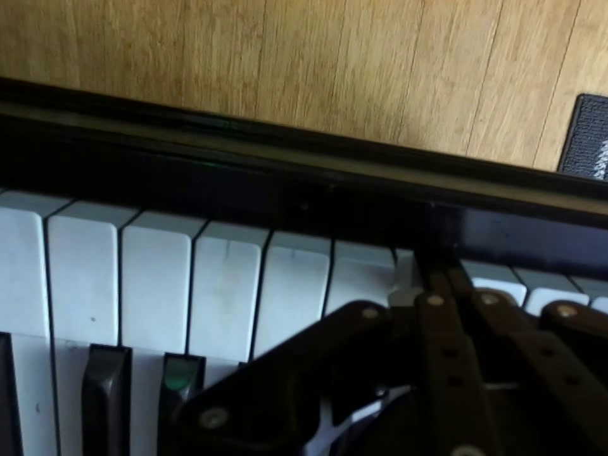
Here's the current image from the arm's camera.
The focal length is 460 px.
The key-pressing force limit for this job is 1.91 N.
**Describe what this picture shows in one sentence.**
A black robot gripper reaches over the black and white keys of a piano-style keyboard, with a wooden floor visible beyond it.

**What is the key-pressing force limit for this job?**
1.91 N

**Looking at this photo, what's the depth of pixel 40,297? A rough figure will do.**
Approximately 7 inches

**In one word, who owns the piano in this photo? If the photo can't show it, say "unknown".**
Unknown

**quick q: pixel 277,129 under 5 inches from the cam? (yes/no)**
No

**What's the depth of the white keys near 227,292 in this frame? A rough figure will do.**
Approximately 7 inches

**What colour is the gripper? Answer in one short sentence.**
The gripper is black.

**Given pixel 463,344 and pixel 38,275, return the one closer to the camera.**
Pixel 463,344

